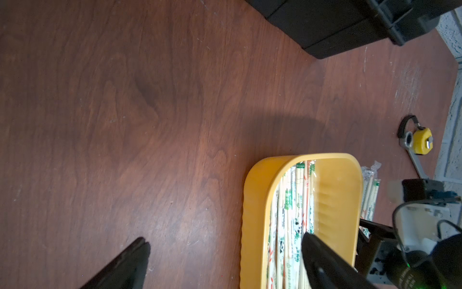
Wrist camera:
[request] whats the distance gripper tips -> the shallow yellow plastic tray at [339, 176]
A rough figure will do. Tell me briefly.
[reply] Looks like 217 mm.
